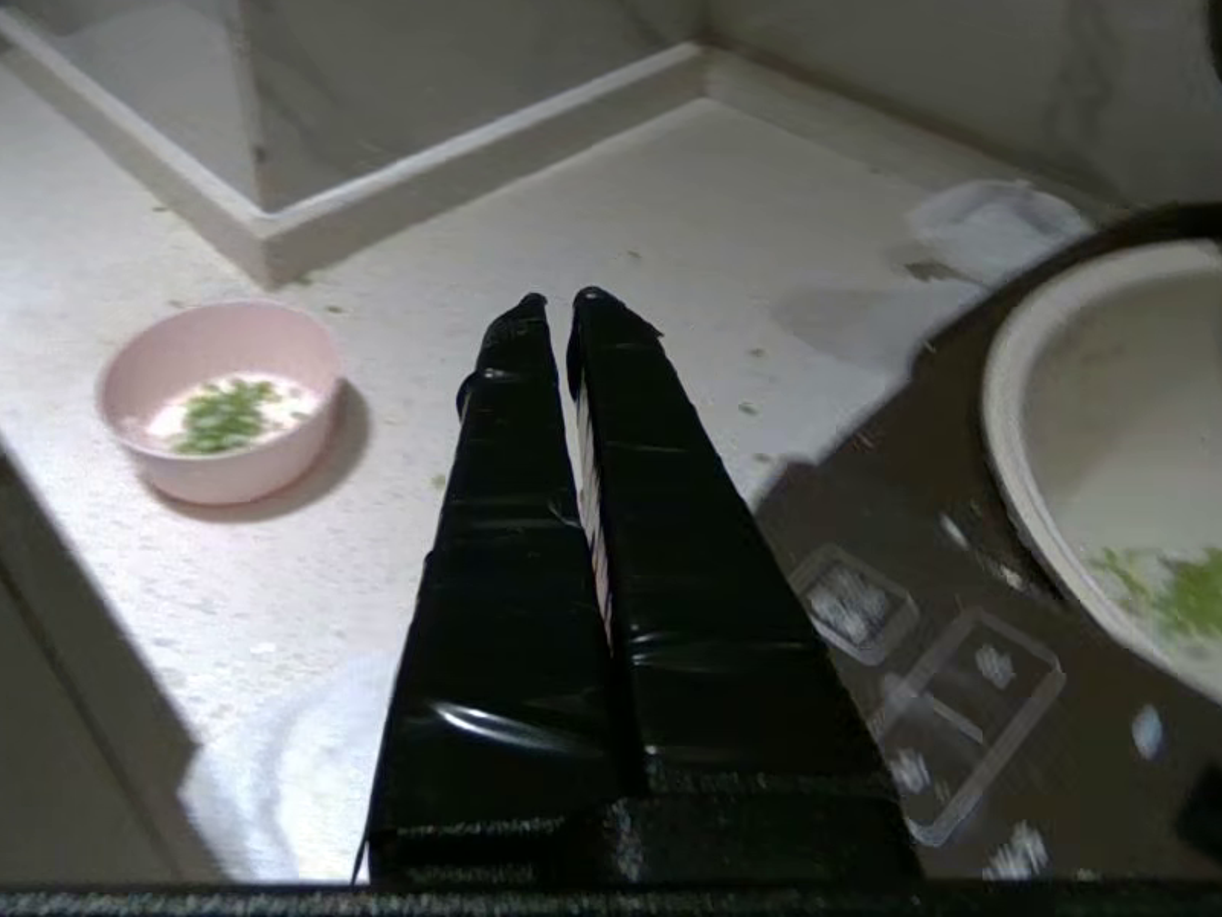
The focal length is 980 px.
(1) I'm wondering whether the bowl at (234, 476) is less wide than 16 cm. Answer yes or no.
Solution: yes
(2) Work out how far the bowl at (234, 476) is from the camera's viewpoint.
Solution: 46.0 cm
